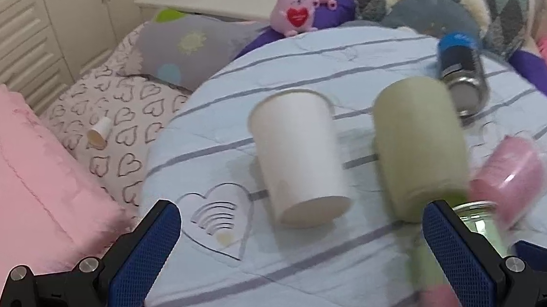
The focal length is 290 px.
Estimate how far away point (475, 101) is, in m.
0.29
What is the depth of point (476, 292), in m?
0.06
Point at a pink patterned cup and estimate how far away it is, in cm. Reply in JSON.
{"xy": [513, 177], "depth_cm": 18.4}
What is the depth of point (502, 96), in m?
0.35
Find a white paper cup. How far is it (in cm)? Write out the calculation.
Pixel: (291, 125)
Edge pixels: (283, 91), (320, 224)
Size in pixels = sqrt((320 - 283)**2 + (224 - 91)**2) = 138 px
Real size ~ 10.4 cm
Distance from the camera = focal length * real size / size in pixels = 290 * 10.4 / 138 = 21.9 cm
